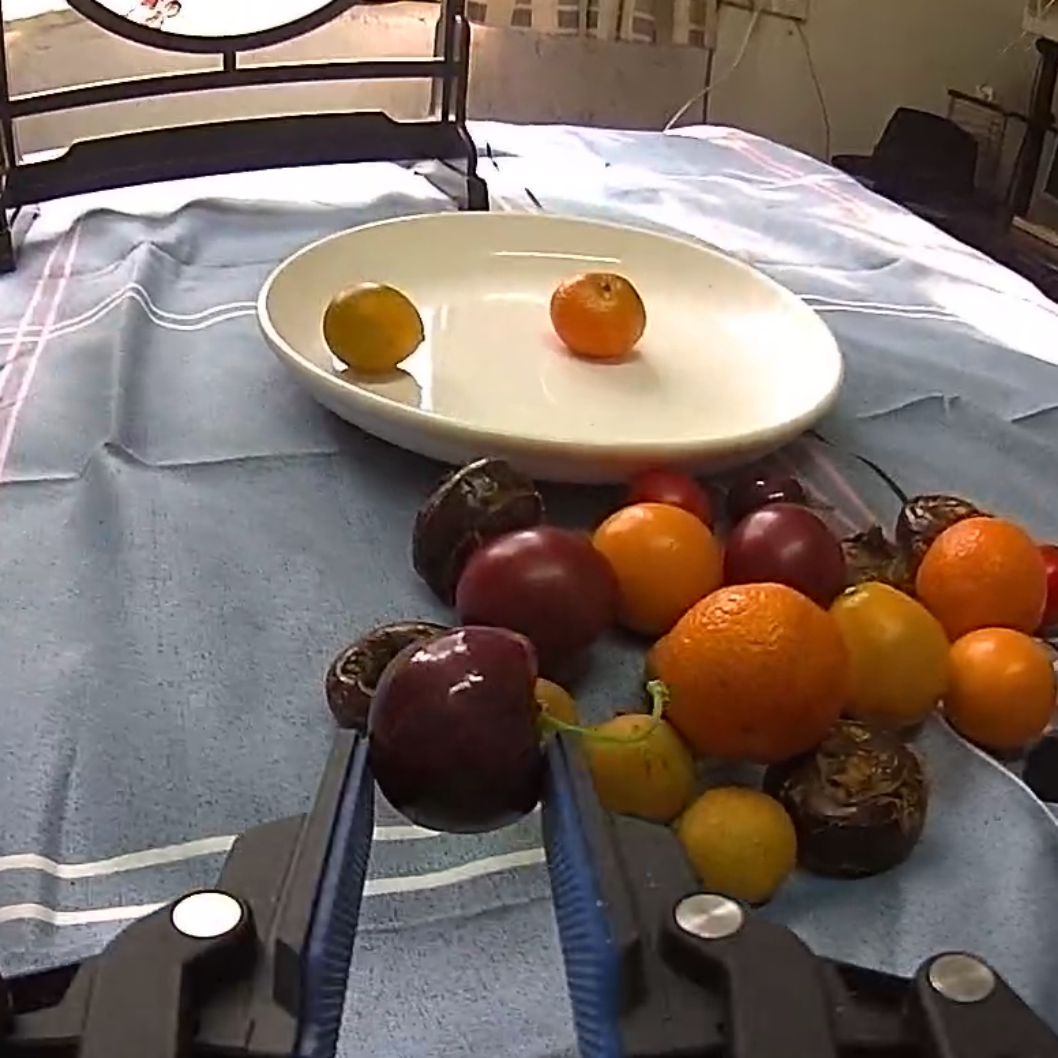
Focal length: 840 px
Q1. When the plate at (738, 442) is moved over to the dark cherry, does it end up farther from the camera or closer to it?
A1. Closer

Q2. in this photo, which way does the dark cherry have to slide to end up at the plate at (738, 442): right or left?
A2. Right

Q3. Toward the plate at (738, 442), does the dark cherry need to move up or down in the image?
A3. Up

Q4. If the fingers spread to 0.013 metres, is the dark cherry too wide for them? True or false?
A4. True

